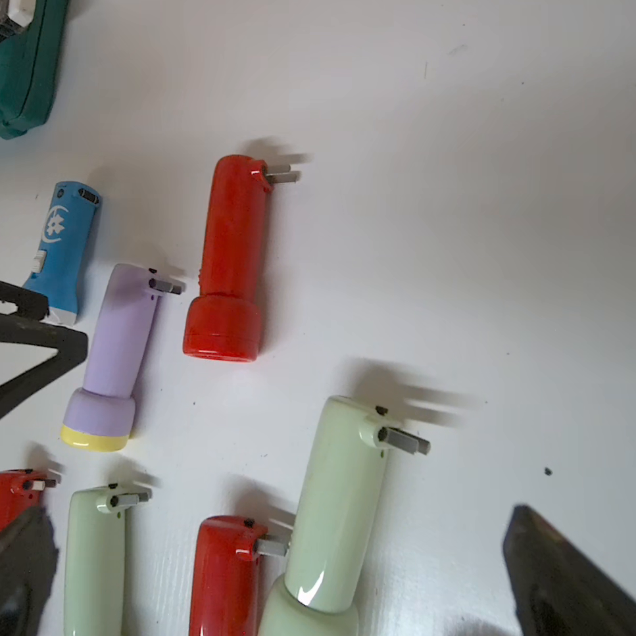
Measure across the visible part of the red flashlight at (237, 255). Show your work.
Real size: about 11.9 cm
Opposite edges: (214, 359), (259, 159)
Size in pixels = sqrt((259 - 214)^2 + (359 - 159)^2) = 205 px
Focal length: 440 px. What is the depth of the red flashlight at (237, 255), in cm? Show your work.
Distance = focal length * real size / size in pixels = 440 * 11.9 / 205 = 25.5 cm
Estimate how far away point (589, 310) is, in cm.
19.5
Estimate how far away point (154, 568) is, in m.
0.30
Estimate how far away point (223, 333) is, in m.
0.26
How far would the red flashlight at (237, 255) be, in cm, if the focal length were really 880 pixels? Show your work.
Distance = focal length * real size / size in pixels = 880 * 11.9 / 205 = 51.1 cm
